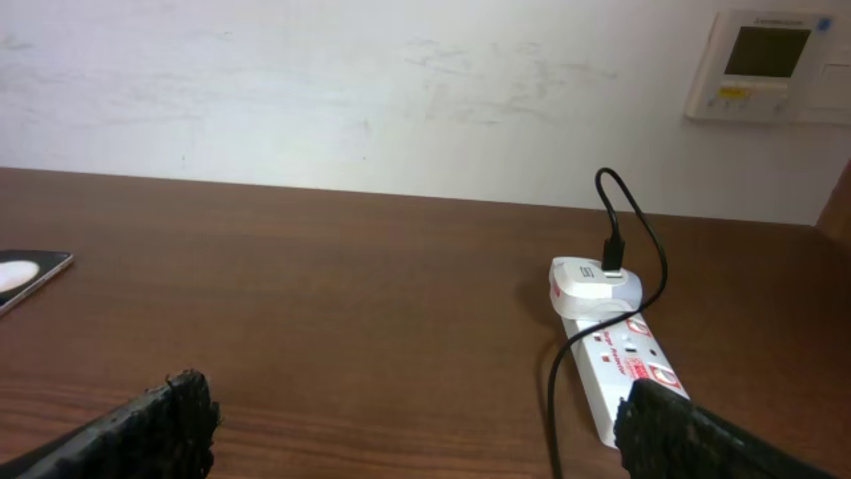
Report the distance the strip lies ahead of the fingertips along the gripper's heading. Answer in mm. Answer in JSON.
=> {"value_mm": 174}
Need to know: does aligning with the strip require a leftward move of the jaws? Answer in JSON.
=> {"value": false}
